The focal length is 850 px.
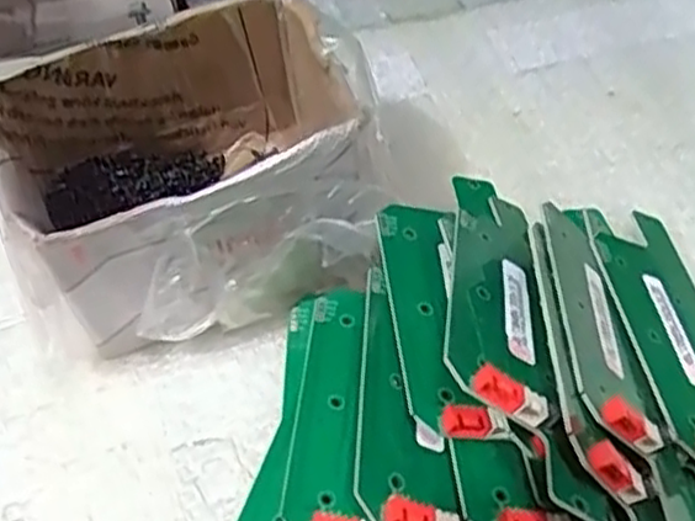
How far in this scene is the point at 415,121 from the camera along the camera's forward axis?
1.325ft

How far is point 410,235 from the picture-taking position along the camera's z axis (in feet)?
1.014

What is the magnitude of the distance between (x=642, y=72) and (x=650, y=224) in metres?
0.100

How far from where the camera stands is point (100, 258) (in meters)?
0.282

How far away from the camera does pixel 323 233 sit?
12.10 inches

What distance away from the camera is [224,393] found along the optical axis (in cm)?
32.0

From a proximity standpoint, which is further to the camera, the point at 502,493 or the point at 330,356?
the point at 330,356

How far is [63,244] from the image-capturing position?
0.271 meters

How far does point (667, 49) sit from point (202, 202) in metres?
0.268

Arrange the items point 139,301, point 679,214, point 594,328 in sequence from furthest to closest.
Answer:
point 679,214 → point 139,301 → point 594,328

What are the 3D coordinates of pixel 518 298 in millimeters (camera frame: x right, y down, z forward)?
(57, 13, 283)

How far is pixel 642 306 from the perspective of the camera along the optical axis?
309mm

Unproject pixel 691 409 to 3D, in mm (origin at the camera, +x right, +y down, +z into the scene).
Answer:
(115, 50, 281)

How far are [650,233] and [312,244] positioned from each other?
0.478 feet

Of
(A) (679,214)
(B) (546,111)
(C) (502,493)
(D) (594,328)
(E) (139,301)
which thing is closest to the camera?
(C) (502,493)

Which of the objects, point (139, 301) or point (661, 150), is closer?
point (139, 301)

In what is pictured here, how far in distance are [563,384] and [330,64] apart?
151 millimetres

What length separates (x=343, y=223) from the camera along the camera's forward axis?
0.310 meters

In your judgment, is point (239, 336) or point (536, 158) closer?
point (239, 336)

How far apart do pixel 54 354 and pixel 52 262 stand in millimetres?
51

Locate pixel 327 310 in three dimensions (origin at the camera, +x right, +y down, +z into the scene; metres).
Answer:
(-0.007, 0.018, 0.303)

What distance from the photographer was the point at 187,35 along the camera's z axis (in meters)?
0.334

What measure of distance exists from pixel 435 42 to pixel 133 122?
168 mm
